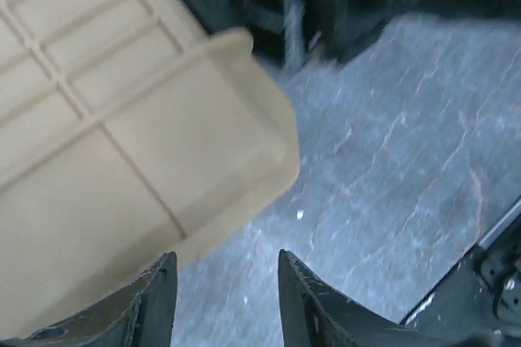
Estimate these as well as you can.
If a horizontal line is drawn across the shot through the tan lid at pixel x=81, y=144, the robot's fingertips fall below it.
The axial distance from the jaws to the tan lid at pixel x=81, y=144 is 2.8 centimeters.
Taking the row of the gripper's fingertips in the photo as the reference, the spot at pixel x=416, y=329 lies below it.
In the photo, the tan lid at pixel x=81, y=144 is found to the left of the gripper.
